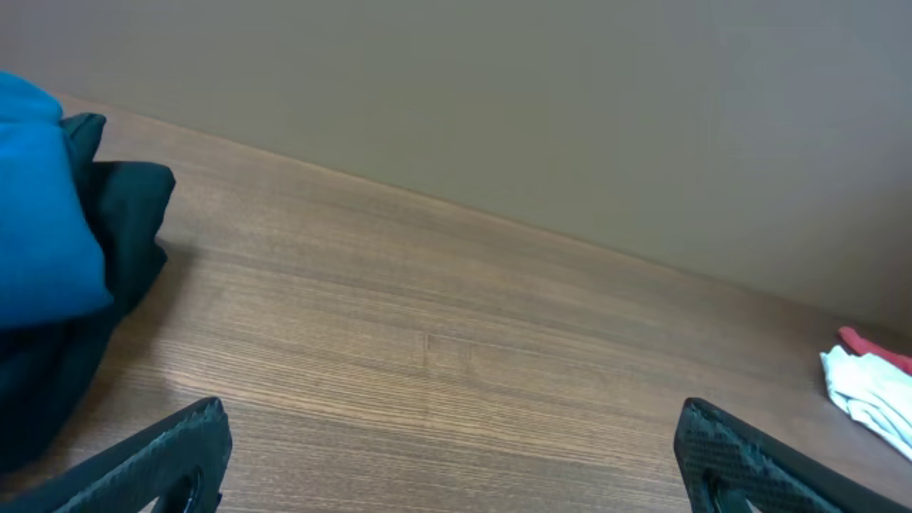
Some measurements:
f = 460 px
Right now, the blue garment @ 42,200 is 23.1 centimeters from the gripper tips.
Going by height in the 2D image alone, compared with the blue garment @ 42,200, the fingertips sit lower.
